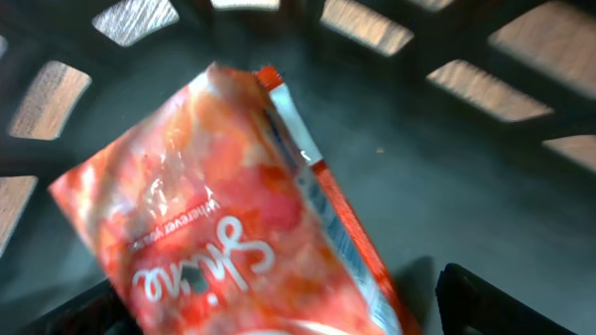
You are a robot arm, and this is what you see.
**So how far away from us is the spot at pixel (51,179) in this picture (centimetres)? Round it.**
9 centimetres

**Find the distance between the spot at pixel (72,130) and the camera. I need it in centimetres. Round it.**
9 centimetres

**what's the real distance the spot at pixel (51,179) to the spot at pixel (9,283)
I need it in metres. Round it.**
0.03 metres

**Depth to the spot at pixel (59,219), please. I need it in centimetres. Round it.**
10 centimetres

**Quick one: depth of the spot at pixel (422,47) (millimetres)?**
76 millimetres

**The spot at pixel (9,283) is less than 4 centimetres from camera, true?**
Nope

